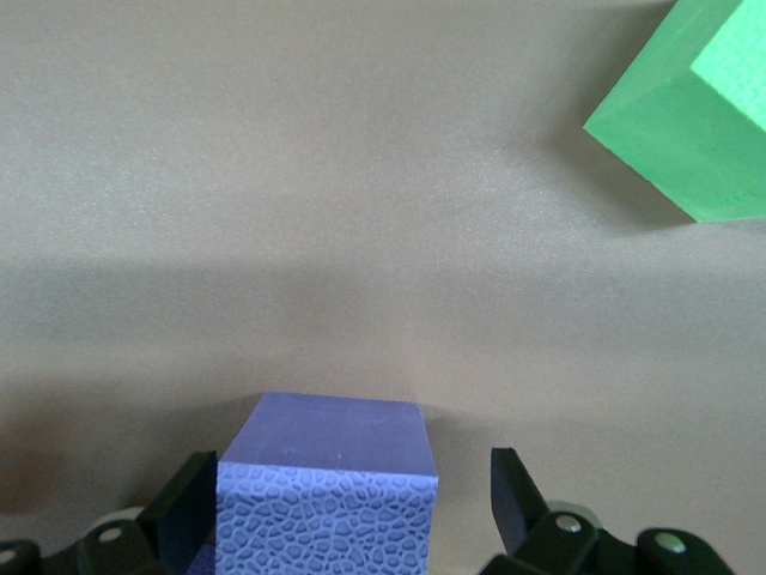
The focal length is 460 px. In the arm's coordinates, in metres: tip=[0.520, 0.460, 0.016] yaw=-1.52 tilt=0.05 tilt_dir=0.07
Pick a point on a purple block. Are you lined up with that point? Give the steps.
Purple block: at (328, 479)
Where the gripper would land: (355, 458)
Gap right in the picture ~ -0.004 m
Gap up in the picture ~ 0.014 m, ignoring height (the point only appears below the landing spot because of the viewpoint)
Picture right, in the arm's axes = (cos(yaw), sin(yaw)) = (cos(-1.52), sin(-1.52)) = (0.051, -0.999)
Picture up, in the arm's axes = (-sin(yaw), cos(yaw)) = (0.999, 0.051)
Move = gap right * picture right + gap up * picture up = -0.004 * (0.051, -0.999) + 0.014 * (0.999, 0.051) = (0.014, 0.005) m
New position = tip + move = (0.520, 0.460) + (0.014, 0.005) = (0.534, 0.465) m
Distance to move = sqrt(0.014**2 + 0.005**2) = 0.015 m
Lined up (within 0.02 m)? 0.015 < 0.02, so yes
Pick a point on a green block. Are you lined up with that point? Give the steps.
Green block: at (682, 116)
Where the gripper would land: (355, 458)
Gap right in the picture ~ 0.098 m
Gap up in the picture ~ 0.111 m
Picture right, in the arm's axes = (cos(yaw), sin(yaw)) = (cos(-1.52), sin(-1.52)) = (0.051, -0.999)
Picture up, in the arm's axes = (-sin(yaw), cos(yaw)) = (0.999, 0.051)
Move = gap right * picture right + gap up * picture up = 0.098 * (0.051, -0.999) + 0.111 * (0.999, 0.051) = (0.116, -0.092) m
New position = tip + move = (0.520, 0.460) + (0.116, -0.092) = (0.636, 0.368) m
Distance to move = sqrt(0.116**2 + (-0.092)**2) = 0.148 m
Lined up (within 0.02 m)? 0.148 >= 0.02, so no
